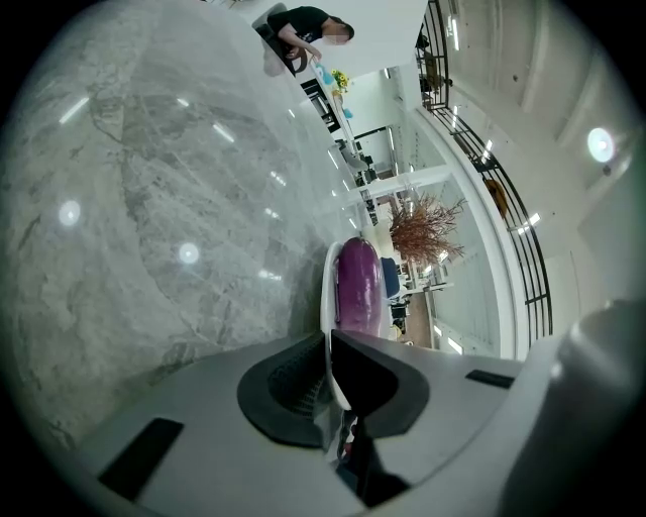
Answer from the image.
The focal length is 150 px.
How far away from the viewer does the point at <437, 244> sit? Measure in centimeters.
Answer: 34.9
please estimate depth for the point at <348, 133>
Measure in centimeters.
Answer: 95.6
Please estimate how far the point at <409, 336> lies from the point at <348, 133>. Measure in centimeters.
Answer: 667.1
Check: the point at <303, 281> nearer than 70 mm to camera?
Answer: no
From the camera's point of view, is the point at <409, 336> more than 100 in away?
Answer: yes
